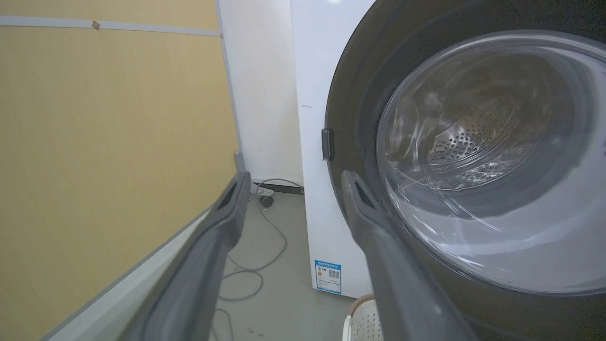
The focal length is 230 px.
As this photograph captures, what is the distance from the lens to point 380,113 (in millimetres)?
415

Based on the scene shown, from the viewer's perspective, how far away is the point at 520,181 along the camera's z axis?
1.315 feet

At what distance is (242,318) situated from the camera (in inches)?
24.63

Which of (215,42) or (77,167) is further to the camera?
(215,42)

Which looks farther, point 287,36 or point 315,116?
point 287,36

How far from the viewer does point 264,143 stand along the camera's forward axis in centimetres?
113.9

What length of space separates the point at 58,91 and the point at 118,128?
15.8 cm

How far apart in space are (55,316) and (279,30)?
1123 millimetres

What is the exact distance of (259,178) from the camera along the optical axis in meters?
1.240

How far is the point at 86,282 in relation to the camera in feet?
1.995

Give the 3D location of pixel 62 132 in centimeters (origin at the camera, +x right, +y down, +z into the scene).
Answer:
(-58.2, -7.7, 53.9)

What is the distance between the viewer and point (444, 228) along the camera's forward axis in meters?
0.465

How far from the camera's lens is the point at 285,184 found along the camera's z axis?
1.198 m

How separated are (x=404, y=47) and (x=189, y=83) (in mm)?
782

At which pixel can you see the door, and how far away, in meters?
(473, 157), 0.422 meters

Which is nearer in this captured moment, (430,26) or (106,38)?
(430,26)

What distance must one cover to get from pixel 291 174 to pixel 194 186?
44.8cm

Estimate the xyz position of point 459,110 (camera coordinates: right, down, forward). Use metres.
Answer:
(0.274, -0.094, 0.394)
